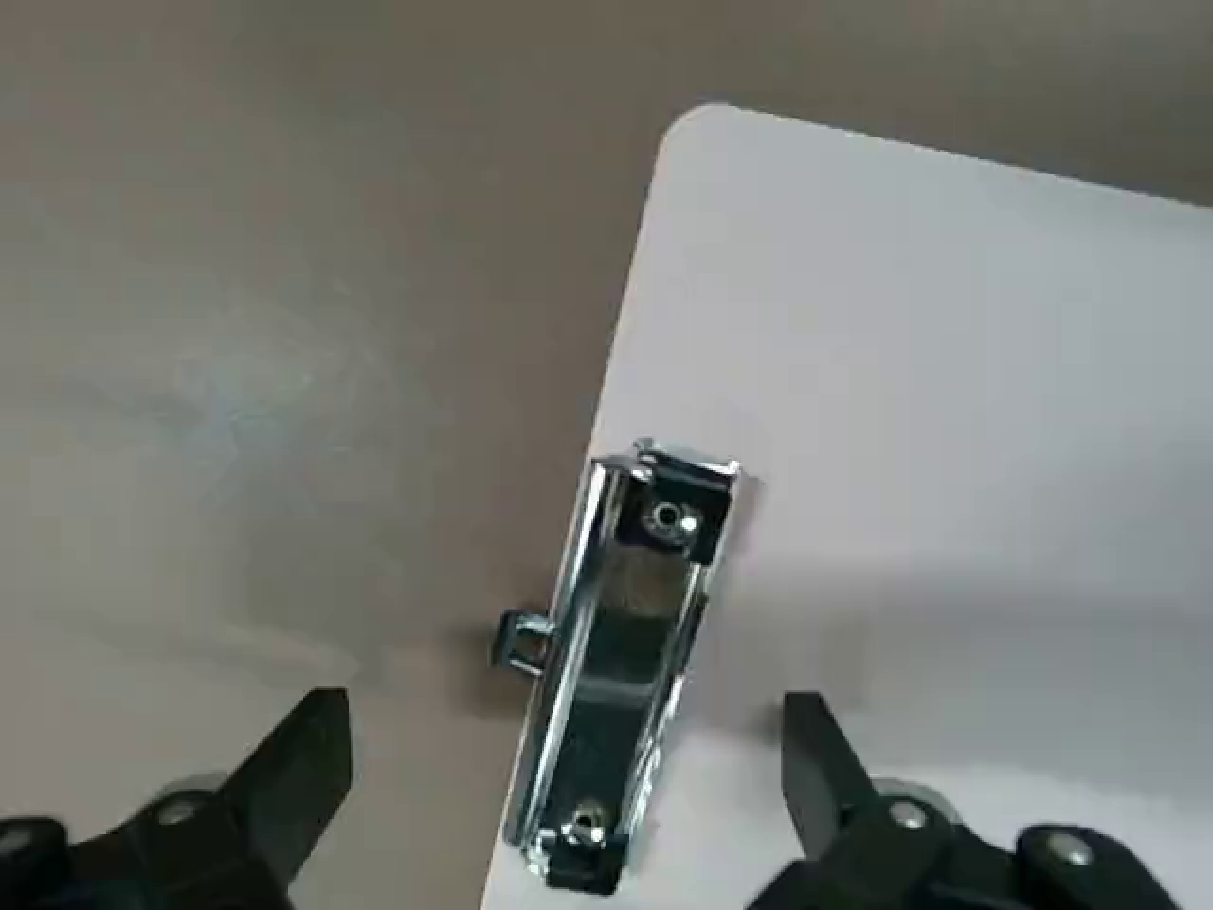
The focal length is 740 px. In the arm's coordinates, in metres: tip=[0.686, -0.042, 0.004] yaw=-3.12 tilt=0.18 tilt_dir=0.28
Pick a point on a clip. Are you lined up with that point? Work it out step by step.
Clip: pixel (609, 653)
Where the gripper would land: (571, 704)
Error right in the image: about 0.009 m
Error up in the image: about 0.013 m
Image right, in the arm's axes = (cos(yaw), sin(yaw)) = (cos(-3.12), sin(-3.12)) = (-1.000, -0.022)
Image up, in the arm's axes = (-sin(yaw), cos(yaw)) = (0.022, -1.000)
Move = error right * image right + error up * image up = 0.009 * (-1.000, -0.022) + 0.013 * (0.022, -1.000) = (-0.009, -0.013) m
Target = tip + move = (0.686, -0.042) + (-0.009, -0.013) = (0.677, -0.055) m
Length of the move = sqrt((-0.009)^2 + (-0.013)^2) = 0.016 m
Lined up (within 0.02 m)? 0.016 < 0.02, so yes
